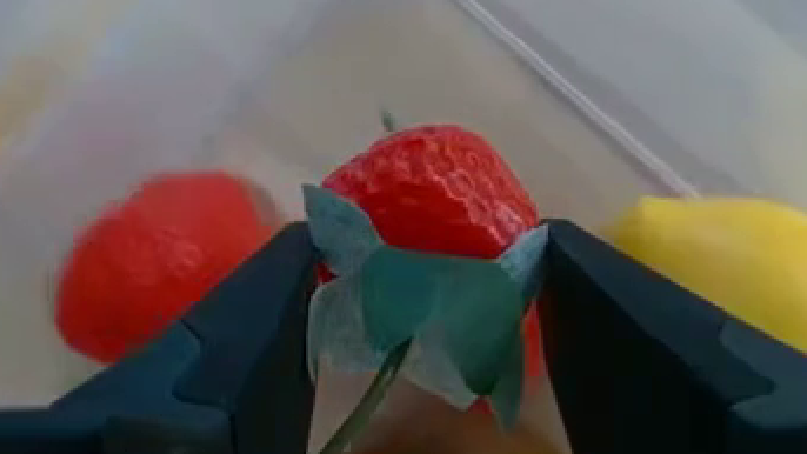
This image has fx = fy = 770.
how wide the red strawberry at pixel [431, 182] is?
2.2 cm
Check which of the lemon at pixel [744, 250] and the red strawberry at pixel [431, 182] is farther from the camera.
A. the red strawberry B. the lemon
B
